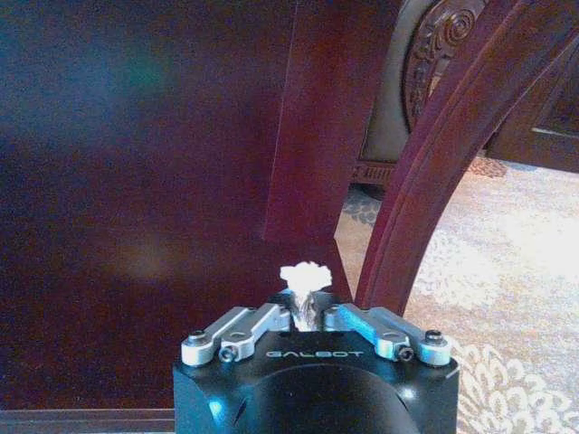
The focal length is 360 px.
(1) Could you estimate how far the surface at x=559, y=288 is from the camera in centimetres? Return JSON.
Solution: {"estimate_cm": 102.1}
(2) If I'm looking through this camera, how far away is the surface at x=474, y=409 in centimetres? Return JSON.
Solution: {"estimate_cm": 69.1}
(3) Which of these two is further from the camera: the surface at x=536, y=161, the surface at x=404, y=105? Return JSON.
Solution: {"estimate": "surface at x=536, y=161"}
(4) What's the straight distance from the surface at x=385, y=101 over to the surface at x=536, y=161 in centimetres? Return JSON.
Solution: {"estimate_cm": 118.6}
